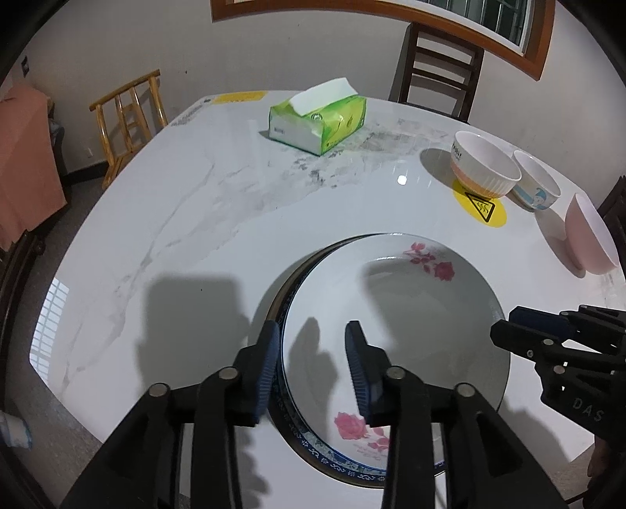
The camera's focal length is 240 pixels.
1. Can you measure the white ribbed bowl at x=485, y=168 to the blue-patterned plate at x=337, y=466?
13.1 in
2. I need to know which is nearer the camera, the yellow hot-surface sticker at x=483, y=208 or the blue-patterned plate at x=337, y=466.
the blue-patterned plate
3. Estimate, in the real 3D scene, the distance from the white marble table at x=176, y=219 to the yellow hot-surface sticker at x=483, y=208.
15.9 in
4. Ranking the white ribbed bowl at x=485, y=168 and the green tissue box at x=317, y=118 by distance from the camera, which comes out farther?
the green tissue box
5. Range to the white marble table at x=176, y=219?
9.8 in
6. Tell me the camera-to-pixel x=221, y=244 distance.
9.1 in
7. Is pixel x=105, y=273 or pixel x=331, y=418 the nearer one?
pixel x=331, y=418
